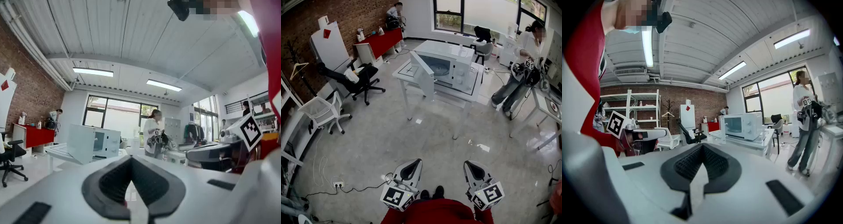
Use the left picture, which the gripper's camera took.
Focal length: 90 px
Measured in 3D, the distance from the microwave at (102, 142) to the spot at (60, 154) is 1.2 feet.
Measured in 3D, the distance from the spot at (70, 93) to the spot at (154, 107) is 13.1 feet.
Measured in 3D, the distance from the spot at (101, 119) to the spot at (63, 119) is 5.3 feet.
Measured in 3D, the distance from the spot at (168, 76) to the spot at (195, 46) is 3.4 feet.
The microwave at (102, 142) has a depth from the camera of 2.1 feet.
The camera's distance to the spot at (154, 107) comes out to 14.3 feet.
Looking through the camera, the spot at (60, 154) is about 1.5 feet away.
